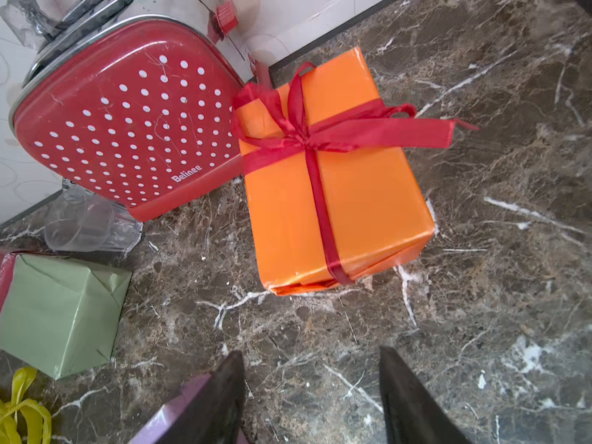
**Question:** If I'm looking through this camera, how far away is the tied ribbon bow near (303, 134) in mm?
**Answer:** About 215 mm

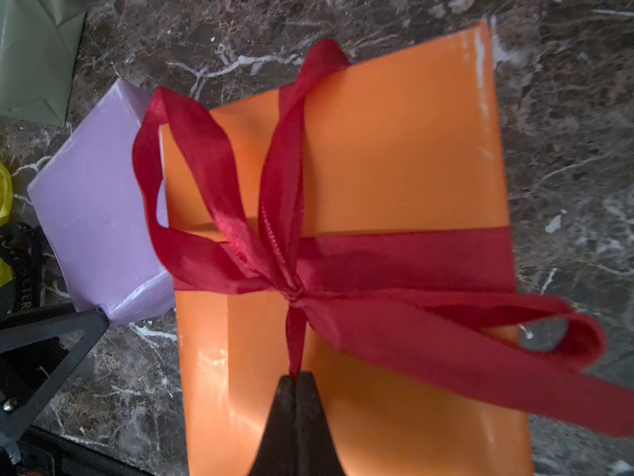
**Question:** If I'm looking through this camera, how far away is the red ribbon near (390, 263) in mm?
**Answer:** About 88 mm

